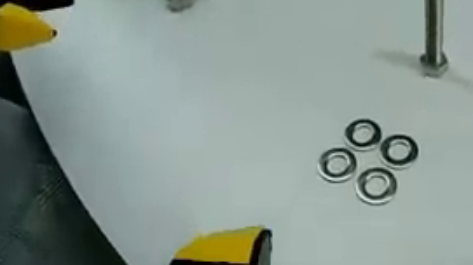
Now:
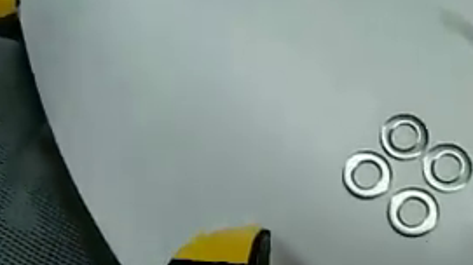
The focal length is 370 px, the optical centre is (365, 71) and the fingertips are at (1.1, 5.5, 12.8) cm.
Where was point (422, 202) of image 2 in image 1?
[382, 178]
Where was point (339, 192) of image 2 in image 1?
[315, 179]
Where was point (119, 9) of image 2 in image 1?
[122, 74]
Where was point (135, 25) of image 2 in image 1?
[137, 85]
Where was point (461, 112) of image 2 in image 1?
[404, 113]
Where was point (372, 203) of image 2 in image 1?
[342, 184]
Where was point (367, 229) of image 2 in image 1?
[341, 203]
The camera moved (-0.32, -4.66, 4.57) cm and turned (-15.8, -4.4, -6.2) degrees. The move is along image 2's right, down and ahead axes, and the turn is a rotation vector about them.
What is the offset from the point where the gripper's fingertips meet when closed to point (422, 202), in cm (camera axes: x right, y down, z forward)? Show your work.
Same point in image 1: (382, 178)
Lens distortion: small
Corrected for the turn = (382, 178) rotated by (15.8, 4.4, 6.2) degrees = (404, 76)
Parallax in y = 76 − 202 = -126 px
Pixels from centre = 76 − 71 = 5 px
Depth = (focal length × move down − pixels from centre × move ahead) / parallax = (370 × (-4.66) − 5 × 4.57) / (-126) = (-1724.2 − 22.85) / (-126) = -1747.05 / (-126) = 13.9 cm
Right of the camera ≈ 2.2 cm
Down from the camera ≈ 5.1 cm
Offset = (right, down, depth) − fingertips = (2.2, 5.1, 13.9) − (1.1, 5.5, 12.8) = (1.1, -0.4, 1.1) cm
Is that point where the fingertips would close? maybe
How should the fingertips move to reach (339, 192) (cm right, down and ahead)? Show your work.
Same point in image 1: (315, 179)
Lens distortion: small
Corrected for the turn = (315, 179) rotated by (15.8, 4.4, 6.2) degrees = (340, 70)
Parallax in y = 70 − 192 = -122 px
Pixels from centre = 70 − 71 = -1 px
Depth = (focal length × move down − pixels from centre × move ahead) / parallax = (370 × (-4.66) − (-1) × 4.57) / (-122) = (-1724.2 − (-4.57)) / (-122) = -1719.63 / (-122) = 14.1 cm
Right of the camera ≈ -1.0 cm
Down from the camera ≈ 4.8 cm
Offset = (right, down, depth) − fingertips = (-1.0, 4.8, 14.1) − (1.1, 5.5, 12.8) = (-2.1, -0.7, 1.3) cm
Is that point where the fingertips would close? maybe
